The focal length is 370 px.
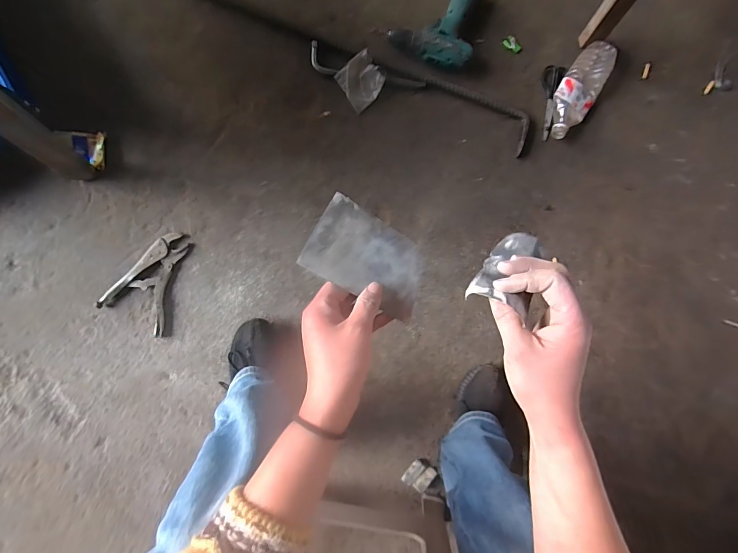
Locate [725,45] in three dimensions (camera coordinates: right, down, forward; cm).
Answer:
(77.0, -50.0, 80.8)

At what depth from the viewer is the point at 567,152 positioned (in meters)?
0.812

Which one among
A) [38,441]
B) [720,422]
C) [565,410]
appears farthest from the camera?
[720,422]

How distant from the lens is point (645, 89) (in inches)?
31.86

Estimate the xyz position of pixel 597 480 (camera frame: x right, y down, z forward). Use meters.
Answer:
(0.179, 0.160, 0.293)

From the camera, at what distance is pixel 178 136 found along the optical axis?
0.771 m

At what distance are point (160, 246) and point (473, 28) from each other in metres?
0.790

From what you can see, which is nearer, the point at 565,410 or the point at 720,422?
the point at 565,410

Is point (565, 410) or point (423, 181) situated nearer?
point (565, 410)

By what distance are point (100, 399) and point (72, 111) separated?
579 millimetres

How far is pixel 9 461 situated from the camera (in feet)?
2.455

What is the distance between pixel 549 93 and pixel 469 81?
179 millimetres

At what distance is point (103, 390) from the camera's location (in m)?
0.768

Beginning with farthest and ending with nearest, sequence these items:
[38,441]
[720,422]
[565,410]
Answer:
[720,422], [38,441], [565,410]

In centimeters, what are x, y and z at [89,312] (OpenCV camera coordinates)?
(-57.5, 7.4, 76.7)

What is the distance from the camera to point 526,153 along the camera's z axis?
810mm

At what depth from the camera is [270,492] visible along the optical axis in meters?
0.280

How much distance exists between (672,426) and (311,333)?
3.148 ft

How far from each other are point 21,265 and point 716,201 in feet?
4.785

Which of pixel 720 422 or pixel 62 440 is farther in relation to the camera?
pixel 720 422

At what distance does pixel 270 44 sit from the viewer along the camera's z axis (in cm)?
79.2

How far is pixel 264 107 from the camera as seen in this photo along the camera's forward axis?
0.792 metres

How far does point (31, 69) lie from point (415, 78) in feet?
2.476
